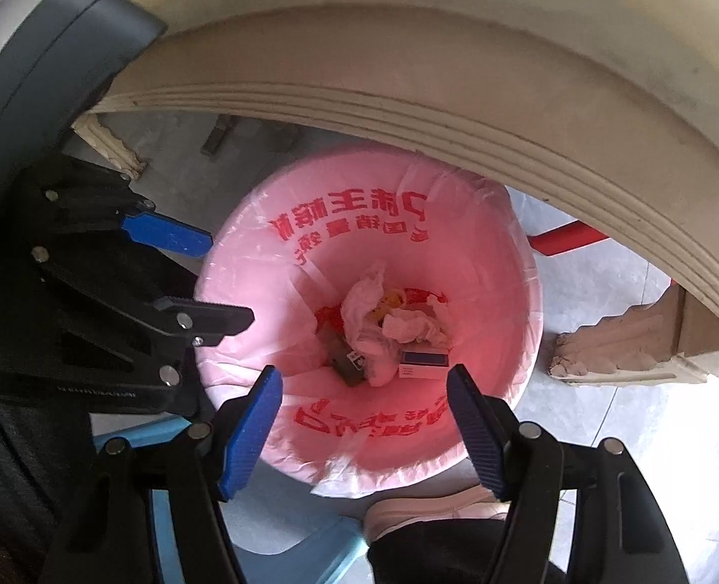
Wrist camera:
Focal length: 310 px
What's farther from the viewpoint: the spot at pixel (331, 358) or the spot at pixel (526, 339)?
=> spot at pixel (331, 358)
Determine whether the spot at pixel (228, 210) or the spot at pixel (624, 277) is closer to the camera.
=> spot at pixel (624, 277)
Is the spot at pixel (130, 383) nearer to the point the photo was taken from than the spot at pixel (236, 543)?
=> Yes
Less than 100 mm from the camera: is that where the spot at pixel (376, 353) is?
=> No
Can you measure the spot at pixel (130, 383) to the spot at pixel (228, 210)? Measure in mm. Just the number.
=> 601
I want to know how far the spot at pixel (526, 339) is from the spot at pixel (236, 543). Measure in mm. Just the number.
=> 606
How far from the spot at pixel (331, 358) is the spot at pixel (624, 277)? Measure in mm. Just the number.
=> 520
